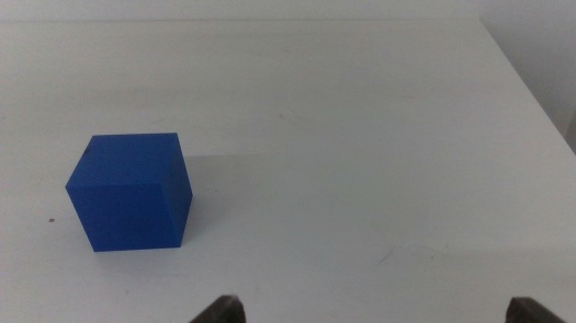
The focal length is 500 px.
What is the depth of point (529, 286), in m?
0.286
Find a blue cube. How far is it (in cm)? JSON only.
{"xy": [127, 186], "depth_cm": 27.2}
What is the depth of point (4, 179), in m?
0.351
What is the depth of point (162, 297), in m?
0.277
